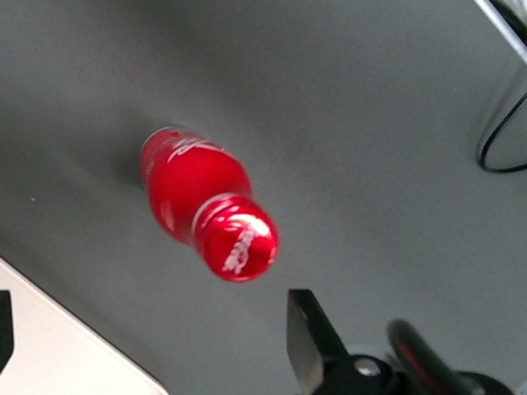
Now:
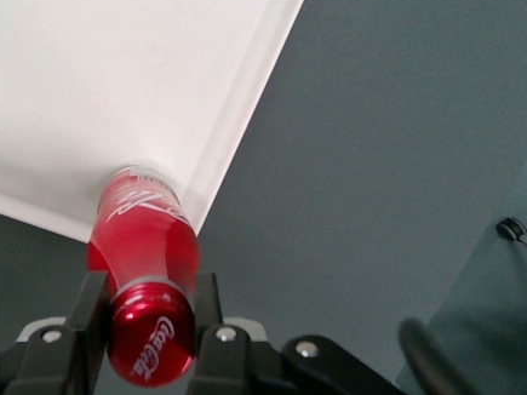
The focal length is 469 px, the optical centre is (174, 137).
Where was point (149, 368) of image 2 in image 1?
moved
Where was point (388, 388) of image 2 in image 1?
on the gripper
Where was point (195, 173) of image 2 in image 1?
out of view
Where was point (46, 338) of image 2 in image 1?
on the gripper
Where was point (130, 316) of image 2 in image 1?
moved
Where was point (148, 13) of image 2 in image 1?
out of view
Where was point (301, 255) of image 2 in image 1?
out of view
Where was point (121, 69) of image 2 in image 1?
out of view
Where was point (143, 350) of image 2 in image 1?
moved
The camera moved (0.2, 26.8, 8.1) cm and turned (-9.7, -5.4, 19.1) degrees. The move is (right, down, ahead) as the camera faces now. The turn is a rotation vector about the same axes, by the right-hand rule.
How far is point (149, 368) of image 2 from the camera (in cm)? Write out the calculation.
Match in image 1: it moved, so can't triangulate
Depth ~ 13.6 cm
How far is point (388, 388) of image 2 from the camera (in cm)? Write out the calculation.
Match in image 1: it moves with the camera, so can't triangulate
Depth ~ 8.7 cm
